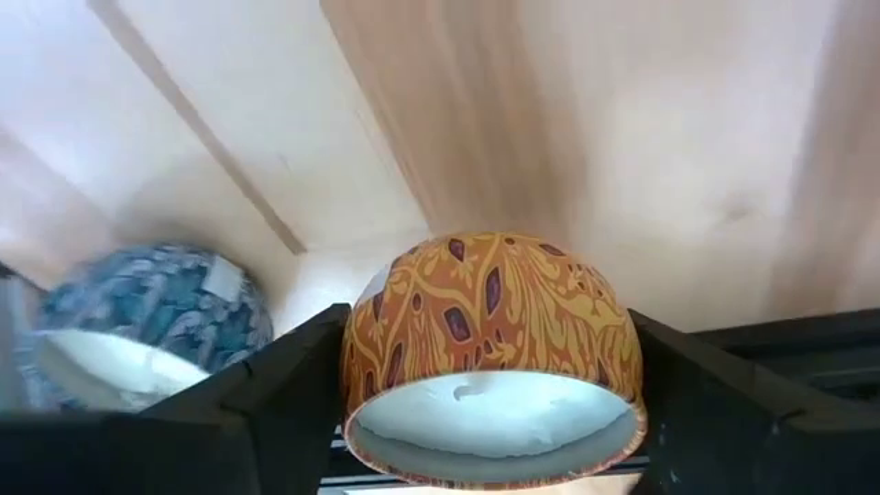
### To place a cup beside the orange-patterned round candle at (488, 345) on the side away from the blue-patterned candle at (145, 323), should it go right or left of the orange-patterned round candle at (488, 345) in the image?
a) right
b) left
a) right

### A rope from the camera is just long enough to reach the blue-patterned candle at (145, 323). Would it reach the orange-patterned round candle at (488, 345) too?
a) no
b) yes
b) yes

### Would pushing the orange-patterned round candle at (488, 345) to the left, as seen from the camera, move it toward the blue-patterned candle at (145, 323)?
a) no
b) yes
b) yes

